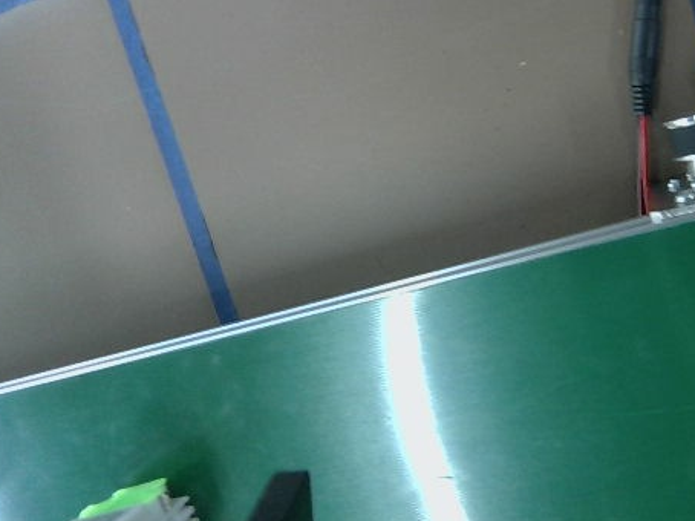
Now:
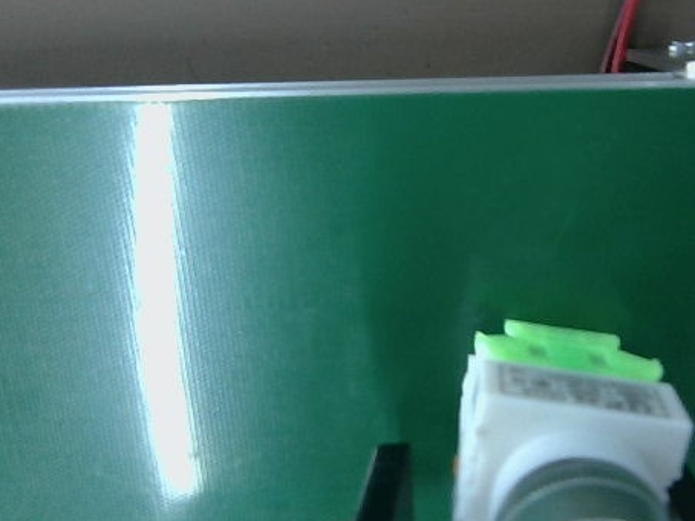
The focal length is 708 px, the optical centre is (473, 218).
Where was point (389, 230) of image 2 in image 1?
[501, 351]
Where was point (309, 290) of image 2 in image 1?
[465, 396]
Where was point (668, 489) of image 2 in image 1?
on the gripper
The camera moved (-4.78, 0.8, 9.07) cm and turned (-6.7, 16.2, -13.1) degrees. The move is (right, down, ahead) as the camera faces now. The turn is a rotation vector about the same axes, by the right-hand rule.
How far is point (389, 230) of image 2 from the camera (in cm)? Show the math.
Same point in image 1: (501, 351)
Lens distortion: small
Corrected for the turn = (501, 351) rotated by (6.7, -16.2, 13.1) degrees = (278, 250)
Disparity in x = 278 - 389 = -111 px
Pixels from centre = 278 - 473 = -195 px
Depth = (focal length * move right - pixels from centre * move ahead) / disparity = (708 * (-4.78) - (-195) * 9.07) / (-111) = (-3384.24 - (-1768.65)) / (-111) = -1615.59 / (-111) = 14.6 cm
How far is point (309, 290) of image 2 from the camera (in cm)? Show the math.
Same point in image 1: (465, 396)
Lens distortion: small
Corrected for the turn = (465, 396) rotated by (6.7, -16.2, 13.1) degrees = (230, 287)
Disparity in x = 230 - 309 = -79 px
Pixels from centre = 230 - 473 = -243 px
Depth = (focal length * move right - pixels from centre * move ahead) / disparity = (708 * (-4.78) - (-243) * 9.07) / (-79) = (-3384.24 - (-2204.01)) / (-79) = -1180.23 / (-79) = 14.9 cm
